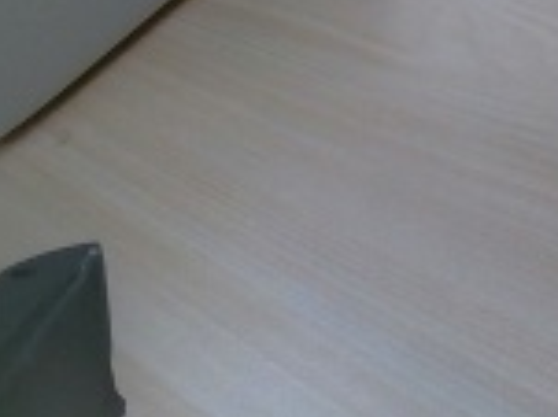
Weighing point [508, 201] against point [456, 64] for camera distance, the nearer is point [508, 201].
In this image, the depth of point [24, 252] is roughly 22.8 centimetres.
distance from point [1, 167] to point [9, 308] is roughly 18.0 centimetres
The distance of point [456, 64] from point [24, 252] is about 13.5 centimetres.
